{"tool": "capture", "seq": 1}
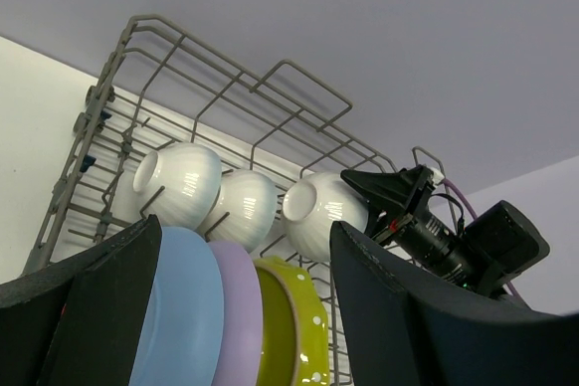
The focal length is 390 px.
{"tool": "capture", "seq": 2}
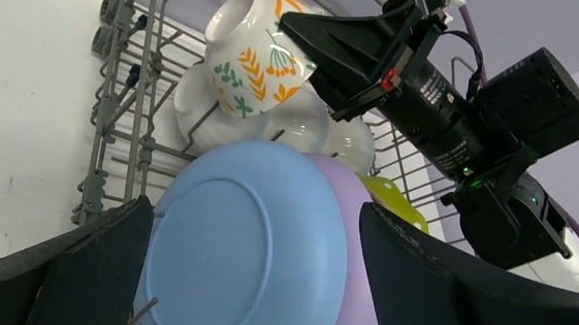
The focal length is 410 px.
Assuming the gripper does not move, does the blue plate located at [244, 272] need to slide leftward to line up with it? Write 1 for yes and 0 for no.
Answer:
0
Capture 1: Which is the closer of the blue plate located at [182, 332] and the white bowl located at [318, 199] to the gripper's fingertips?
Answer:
the blue plate
